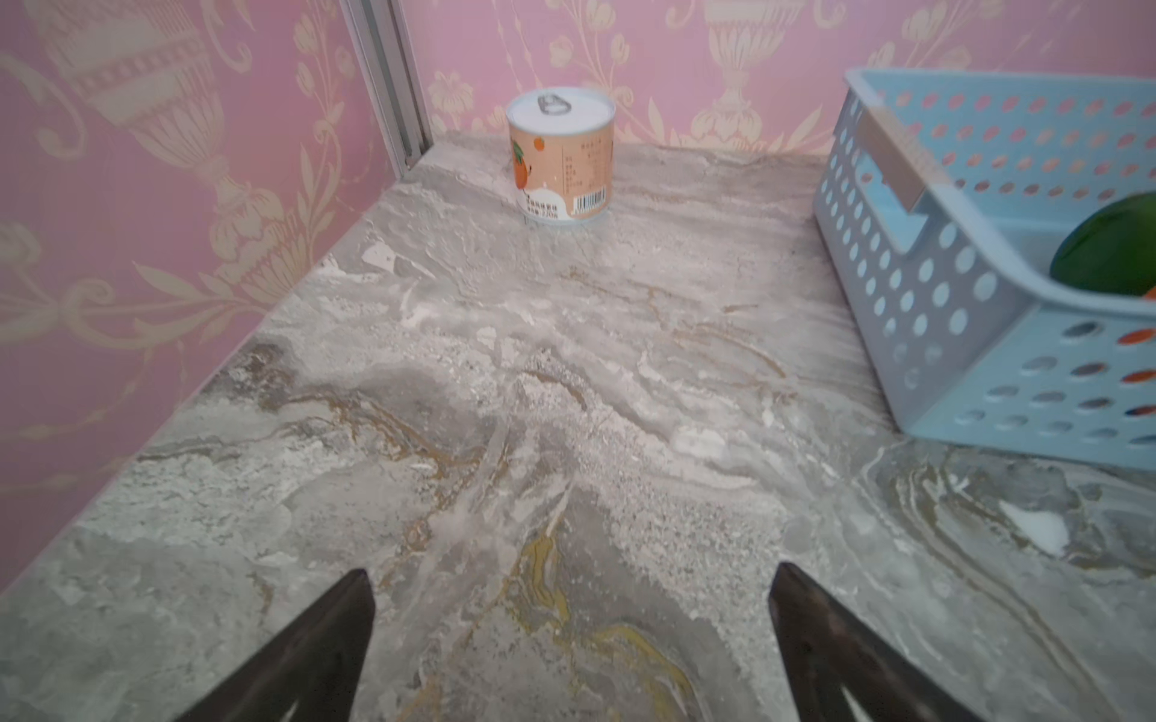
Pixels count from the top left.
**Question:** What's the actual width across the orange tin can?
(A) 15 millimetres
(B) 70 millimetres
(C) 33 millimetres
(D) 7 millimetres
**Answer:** B

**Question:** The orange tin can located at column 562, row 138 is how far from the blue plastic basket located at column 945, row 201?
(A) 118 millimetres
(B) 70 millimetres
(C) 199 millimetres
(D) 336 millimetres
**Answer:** C

